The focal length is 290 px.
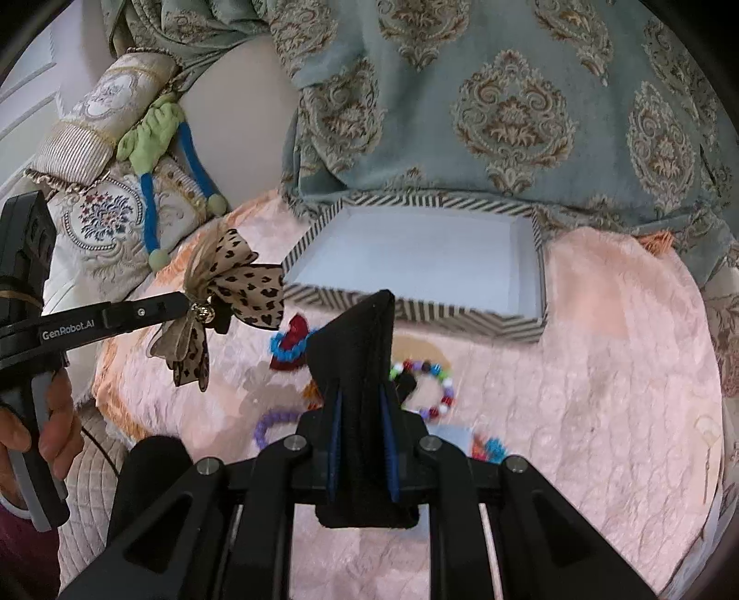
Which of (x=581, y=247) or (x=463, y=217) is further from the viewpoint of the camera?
(x=463, y=217)

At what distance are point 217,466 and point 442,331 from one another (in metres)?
0.253

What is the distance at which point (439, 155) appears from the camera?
0.403m

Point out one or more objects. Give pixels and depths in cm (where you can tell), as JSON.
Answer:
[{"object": "striped tray", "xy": [415, 306], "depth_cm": 27.4}, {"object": "pink rug", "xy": [600, 369]}]

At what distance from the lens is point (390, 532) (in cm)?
15.9

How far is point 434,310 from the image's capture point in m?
0.266

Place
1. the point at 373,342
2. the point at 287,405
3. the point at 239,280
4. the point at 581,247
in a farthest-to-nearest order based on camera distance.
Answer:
the point at 581,247, the point at 287,405, the point at 239,280, the point at 373,342

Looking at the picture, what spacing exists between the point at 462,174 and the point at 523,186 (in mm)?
102

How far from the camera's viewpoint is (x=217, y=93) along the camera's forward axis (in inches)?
21.11

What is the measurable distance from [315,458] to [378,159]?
50.8 cm

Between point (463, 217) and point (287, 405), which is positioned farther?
point (463, 217)

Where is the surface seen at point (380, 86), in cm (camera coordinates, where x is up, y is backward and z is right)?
(38.9, -36.4, 4.0)

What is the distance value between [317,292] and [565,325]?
285 mm

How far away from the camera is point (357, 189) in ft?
1.644

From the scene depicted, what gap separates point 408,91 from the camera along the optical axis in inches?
14.22

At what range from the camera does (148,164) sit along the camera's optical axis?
604mm

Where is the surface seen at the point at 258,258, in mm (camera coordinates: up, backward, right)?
(100, -472, -172)

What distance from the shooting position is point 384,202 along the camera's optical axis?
1.473 feet
